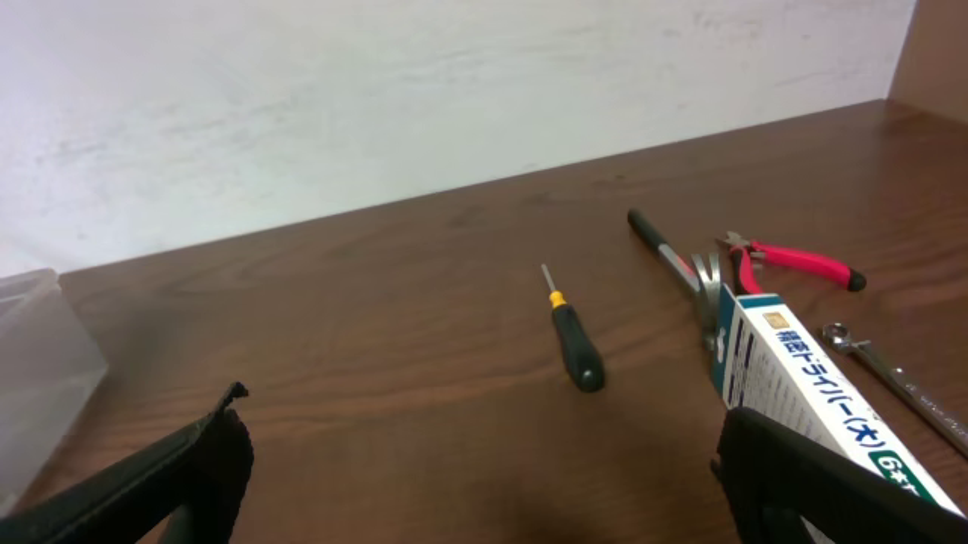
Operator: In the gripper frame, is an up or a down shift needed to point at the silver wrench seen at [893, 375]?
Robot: Down.
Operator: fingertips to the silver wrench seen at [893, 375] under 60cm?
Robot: Yes.
